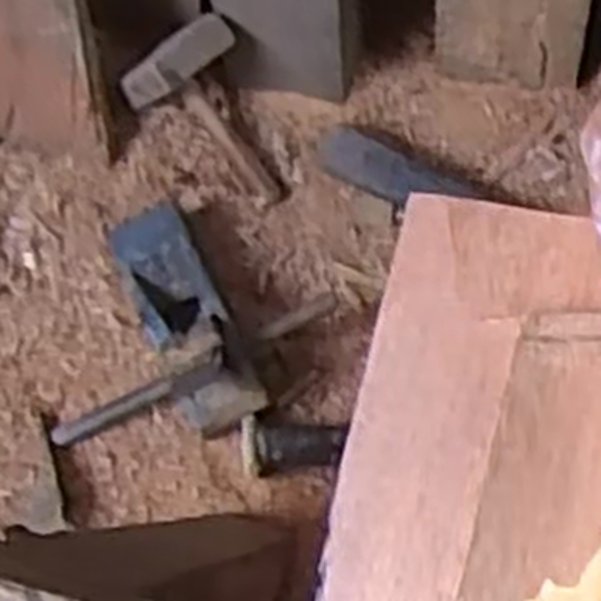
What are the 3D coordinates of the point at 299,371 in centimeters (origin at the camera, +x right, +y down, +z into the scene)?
(0.1, 5.6, 99.6)

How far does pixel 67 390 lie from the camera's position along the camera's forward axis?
1.000 metres

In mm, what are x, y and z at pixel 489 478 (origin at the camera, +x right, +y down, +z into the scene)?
(55, 52, 361)

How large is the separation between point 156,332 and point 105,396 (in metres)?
0.063

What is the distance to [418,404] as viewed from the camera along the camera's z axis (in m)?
0.373

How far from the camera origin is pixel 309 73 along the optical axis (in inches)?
39.92

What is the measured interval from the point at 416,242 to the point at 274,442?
57.8cm

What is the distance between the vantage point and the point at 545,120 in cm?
101.2

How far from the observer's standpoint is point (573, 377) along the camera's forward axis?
36.3 centimetres

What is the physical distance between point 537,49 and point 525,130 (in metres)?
0.072

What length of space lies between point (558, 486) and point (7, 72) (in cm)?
72.5

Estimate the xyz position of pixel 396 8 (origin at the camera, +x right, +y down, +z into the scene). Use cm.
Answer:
(8.0, -24.2, 103.6)

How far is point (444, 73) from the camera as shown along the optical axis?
3.356ft

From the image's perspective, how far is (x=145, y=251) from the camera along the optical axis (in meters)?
0.992

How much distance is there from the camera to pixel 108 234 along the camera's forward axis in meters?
1.028

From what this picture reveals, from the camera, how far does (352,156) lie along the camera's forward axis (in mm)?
991
